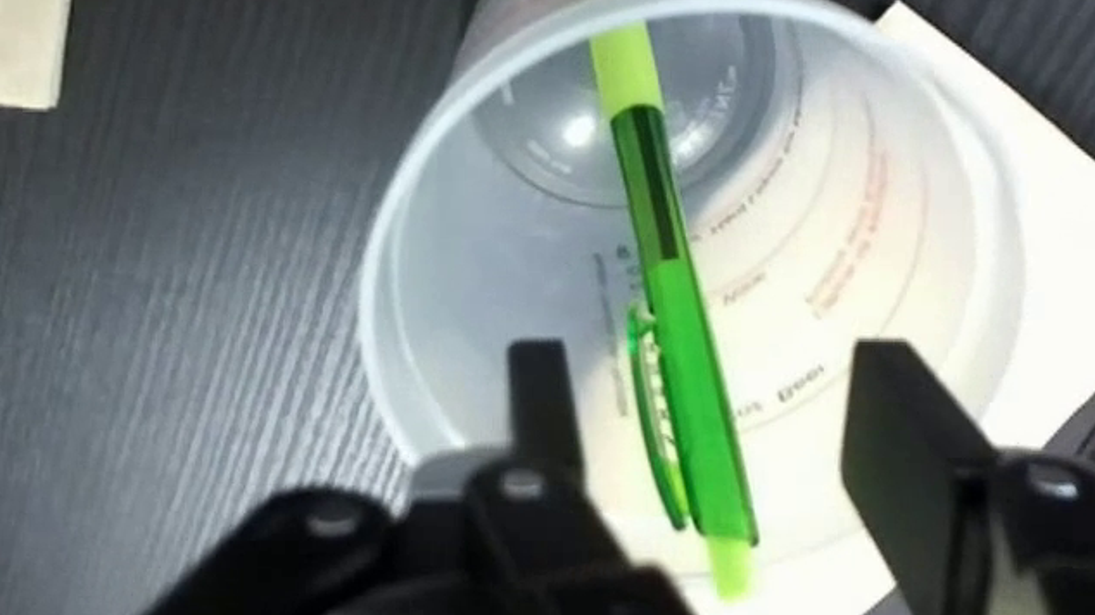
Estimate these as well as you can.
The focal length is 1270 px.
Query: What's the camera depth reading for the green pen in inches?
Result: 8.0 in
